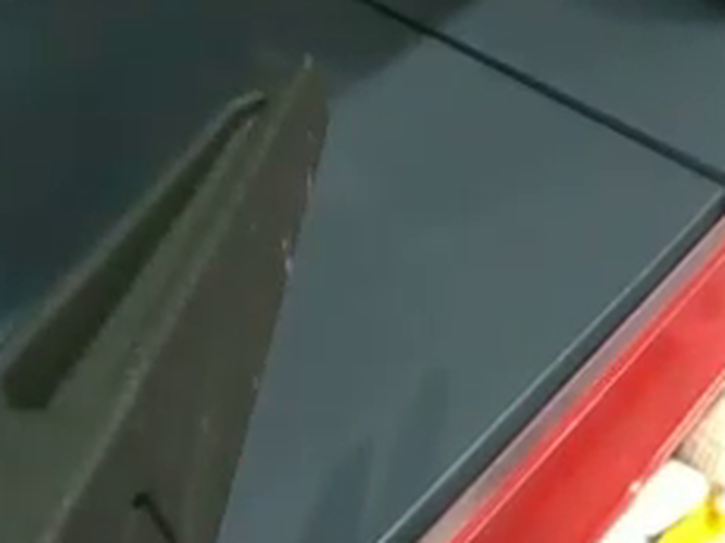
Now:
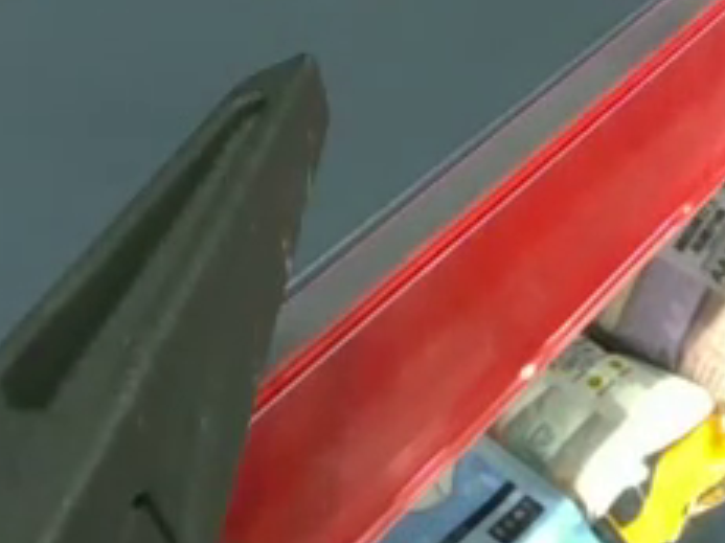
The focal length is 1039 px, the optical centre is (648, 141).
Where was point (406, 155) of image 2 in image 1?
[471, 417]
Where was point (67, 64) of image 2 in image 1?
hidden
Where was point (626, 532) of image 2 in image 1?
out of view
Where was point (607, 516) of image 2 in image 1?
out of view
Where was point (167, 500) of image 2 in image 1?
on the gripper
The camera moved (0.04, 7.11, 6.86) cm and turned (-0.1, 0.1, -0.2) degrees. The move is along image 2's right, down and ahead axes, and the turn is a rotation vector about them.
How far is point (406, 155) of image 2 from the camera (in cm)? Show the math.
Match in image 1: (471, 417)
Lens distortion: small
Without the rotation = (471, 417) rotated by (0.1, -0.1, 0.2) degrees = (468, 415)
Disparity in y = 415 - 155 = 260 px
Pixels from centre = 415 - 141 = 274 px
Depth = (focal length · move down - pixels from centre · move ahead) / disparity = (1039 · 7.11 - 274 · 6.86) / 260 = (7387.29 - 1879.64) / 260 = 5507.65 / 260 = 21.2 cm
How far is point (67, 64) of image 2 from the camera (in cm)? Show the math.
Match in image 1: hidden, so can't triangulate
Estimated depth ≈ 24.2 cm
